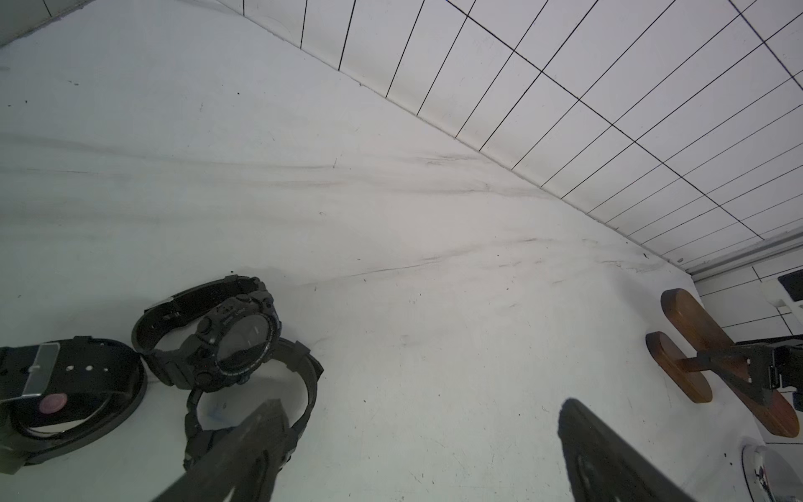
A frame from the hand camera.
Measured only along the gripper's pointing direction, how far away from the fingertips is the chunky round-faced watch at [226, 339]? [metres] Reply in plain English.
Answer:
For the fingertips to be even with the chunky round-faced watch at [226, 339], the arm must advance 0.059m.
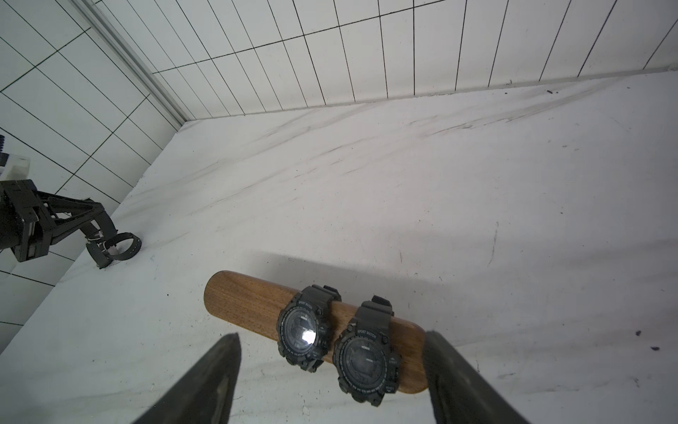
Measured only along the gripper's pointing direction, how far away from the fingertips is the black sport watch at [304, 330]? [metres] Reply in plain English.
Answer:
For the fingertips to be even with the black sport watch at [304, 330], the arm must advance 0.084m.
